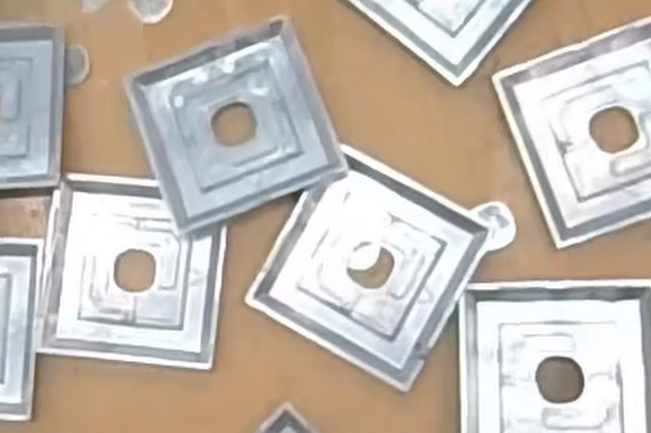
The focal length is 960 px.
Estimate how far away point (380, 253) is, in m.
0.466
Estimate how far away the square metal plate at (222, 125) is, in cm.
48.0
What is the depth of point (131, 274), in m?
0.478
